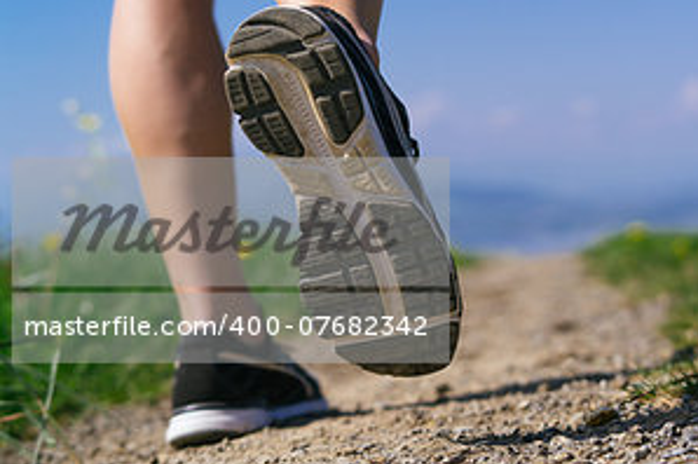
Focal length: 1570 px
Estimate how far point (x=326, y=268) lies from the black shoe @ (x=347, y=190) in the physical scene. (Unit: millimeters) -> 53 mm
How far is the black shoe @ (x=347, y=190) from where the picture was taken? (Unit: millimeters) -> 998 mm
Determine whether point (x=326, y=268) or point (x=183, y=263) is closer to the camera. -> point (x=326, y=268)
